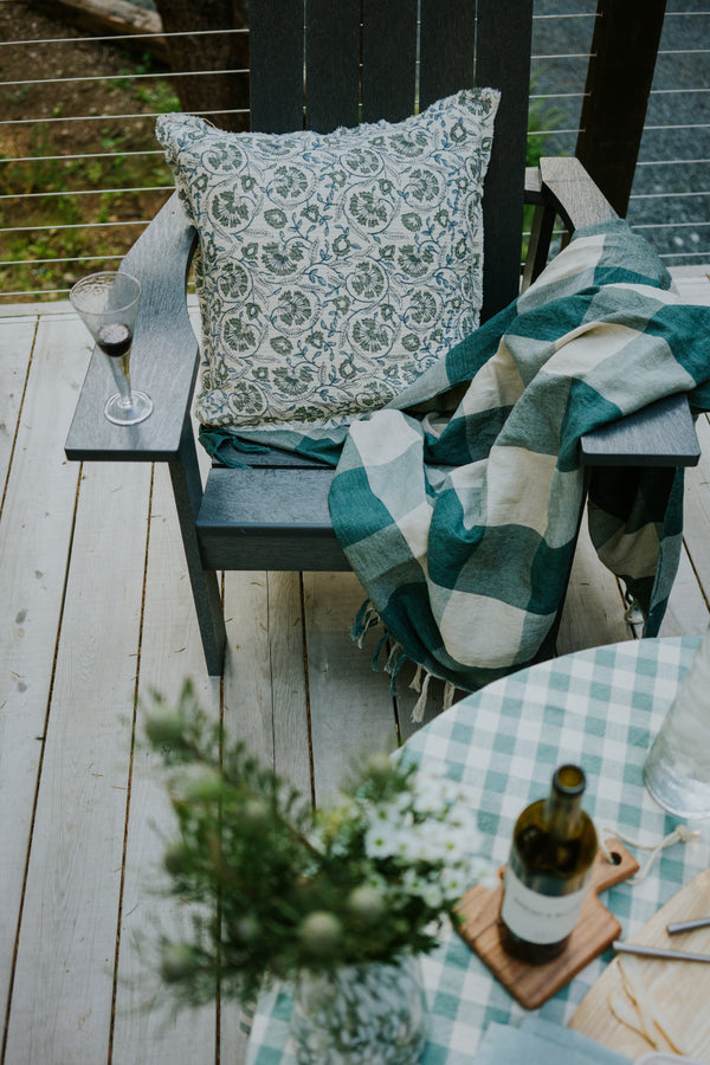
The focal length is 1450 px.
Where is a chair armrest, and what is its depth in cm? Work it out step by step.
Location: (653, 420)
Edges: (556, 160), (656, 465)
Apparent size = √((656 - 556)² + (465 - 160)²) = 321 px
Actual size ≈ 47.9 cm
Distance = focal length × actual size / apparent size = 1450 × 47.9 / 321 = 216.4 cm
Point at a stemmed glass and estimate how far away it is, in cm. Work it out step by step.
Location: (114, 335)
Edges: (101, 272), (131, 424)
Apparent size = √((131 - 101)² + (424 - 272)²) = 155 px
Actual size ≈ 23.9 cm
Distance = focal length × actual size / apparent size = 1450 × 23.9 / 155 = 223.6 cm
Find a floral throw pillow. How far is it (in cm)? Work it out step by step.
Location: (331, 257)
Edges: (197, 413), (488, 89)
Apparent size = √((488 - 197)² + (413 - 89)²) = 435 px
Actual size ≈ 75.4 cm
Distance = focal length × actual size / apparent size = 1450 × 75.4 / 435 = 251.3 cm
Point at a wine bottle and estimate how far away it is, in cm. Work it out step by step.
Location: (548, 870)
Edges: (527, 960), (572, 766)
Apparent size = √((572 - 527)² + (960 - 766)²) = 199 px
Actual size ≈ 21.3 cm
Distance = focal length × actual size / apparent size = 1450 × 21.3 / 199 = 155.2 cm
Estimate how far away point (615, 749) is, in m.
1.848
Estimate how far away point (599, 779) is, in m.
1.820
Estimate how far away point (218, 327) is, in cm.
253.5
